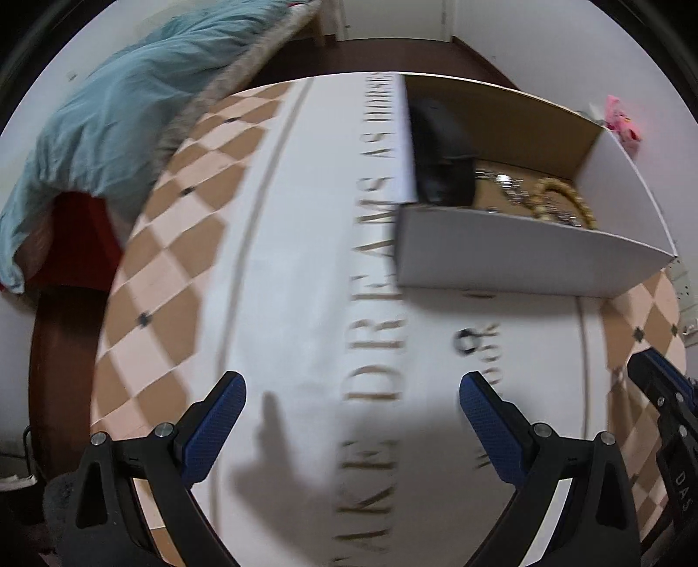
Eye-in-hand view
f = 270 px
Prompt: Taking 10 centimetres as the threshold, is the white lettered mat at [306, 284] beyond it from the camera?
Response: Yes

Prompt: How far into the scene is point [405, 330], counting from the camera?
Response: 14.0 centimetres

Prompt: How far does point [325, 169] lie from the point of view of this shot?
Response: 19.0 centimetres

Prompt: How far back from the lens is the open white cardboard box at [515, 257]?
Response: 10.3 centimetres

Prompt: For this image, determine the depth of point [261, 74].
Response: 122.2 centimetres

